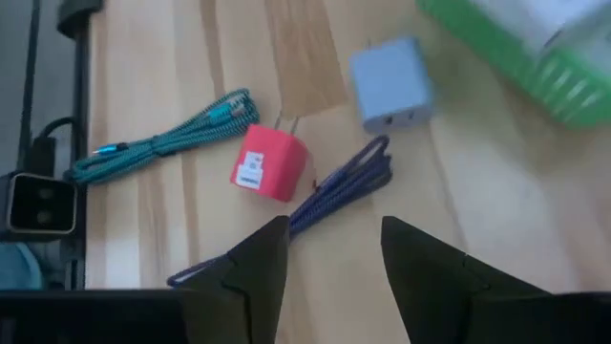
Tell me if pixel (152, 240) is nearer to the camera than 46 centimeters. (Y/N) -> Y
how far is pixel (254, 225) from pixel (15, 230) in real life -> Best guess: 164 millimeters.
